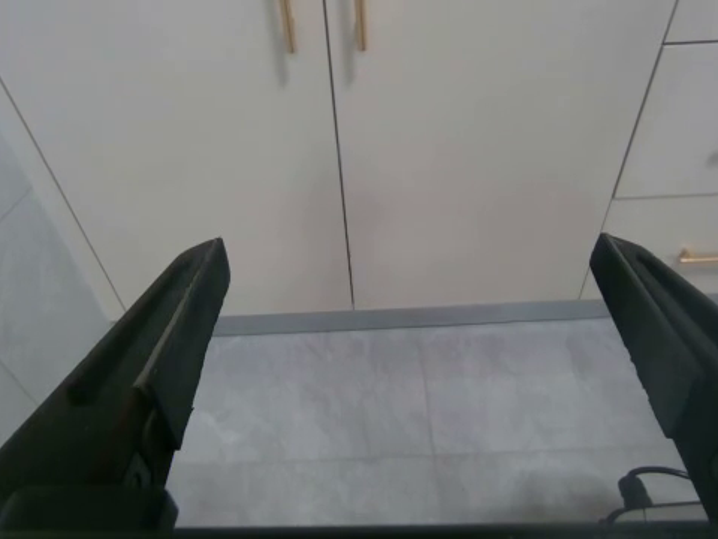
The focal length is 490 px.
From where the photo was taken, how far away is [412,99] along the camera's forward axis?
2.015ft

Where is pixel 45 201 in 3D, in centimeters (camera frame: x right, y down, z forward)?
(-45.2, -9.8, 70.4)

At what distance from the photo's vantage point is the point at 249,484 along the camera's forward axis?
76.8cm

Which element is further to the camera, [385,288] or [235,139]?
[385,288]

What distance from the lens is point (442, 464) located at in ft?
2.53

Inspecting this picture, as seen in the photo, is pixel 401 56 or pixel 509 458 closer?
pixel 401 56

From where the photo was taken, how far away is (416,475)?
75.9cm

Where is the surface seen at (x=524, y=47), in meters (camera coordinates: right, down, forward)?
(0.198, -0.267, 0.572)

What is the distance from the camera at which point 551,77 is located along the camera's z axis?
23.46 inches

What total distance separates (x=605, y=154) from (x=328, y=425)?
61.9 centimetres

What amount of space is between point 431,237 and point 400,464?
1.222 ft

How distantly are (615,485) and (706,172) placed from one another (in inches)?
19.53

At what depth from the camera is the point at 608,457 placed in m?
0.75

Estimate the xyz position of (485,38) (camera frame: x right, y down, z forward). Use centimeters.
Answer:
(14.9, -27.3, 56.5)

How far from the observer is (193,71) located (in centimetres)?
58.6

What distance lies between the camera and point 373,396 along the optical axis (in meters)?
0.88

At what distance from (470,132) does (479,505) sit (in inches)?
21.56

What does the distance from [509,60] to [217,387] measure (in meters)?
0.74

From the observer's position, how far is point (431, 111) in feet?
2.06

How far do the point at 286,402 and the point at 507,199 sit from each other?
525mm

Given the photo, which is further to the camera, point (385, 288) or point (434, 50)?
point (385, 288)
